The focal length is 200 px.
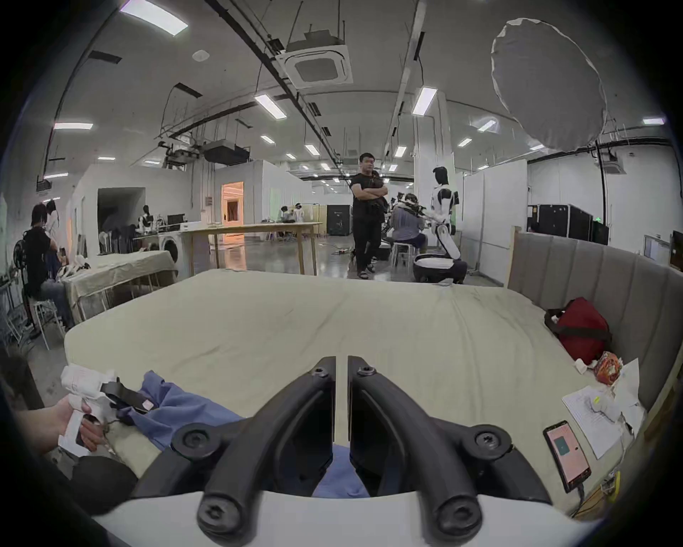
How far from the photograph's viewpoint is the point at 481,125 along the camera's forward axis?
4.630 metres

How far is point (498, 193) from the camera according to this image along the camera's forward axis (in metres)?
2.260

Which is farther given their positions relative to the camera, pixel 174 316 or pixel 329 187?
pixel 329 187

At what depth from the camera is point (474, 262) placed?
3.074 m

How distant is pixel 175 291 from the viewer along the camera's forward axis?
85.9 cm

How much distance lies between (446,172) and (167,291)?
10.047 feet

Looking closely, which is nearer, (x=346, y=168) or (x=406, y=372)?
(x=406, y=372)

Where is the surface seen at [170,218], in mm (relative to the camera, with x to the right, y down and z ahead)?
(-5832, -1879, 5075)

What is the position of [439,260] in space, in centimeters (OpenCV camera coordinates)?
(126.1, -17.6, 241.7)

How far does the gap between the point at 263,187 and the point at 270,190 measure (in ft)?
1.475

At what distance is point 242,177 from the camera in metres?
6.379

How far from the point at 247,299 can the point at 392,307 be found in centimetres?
61.0

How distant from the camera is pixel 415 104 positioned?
310.2cm

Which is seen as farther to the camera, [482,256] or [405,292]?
[482,256]

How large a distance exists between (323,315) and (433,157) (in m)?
6.180

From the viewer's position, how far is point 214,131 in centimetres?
538.2

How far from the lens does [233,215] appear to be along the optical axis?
7.094 meters

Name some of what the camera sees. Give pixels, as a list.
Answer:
- phone (568,454)
- red bag (579,329)
- grey padded headboard (590,274)
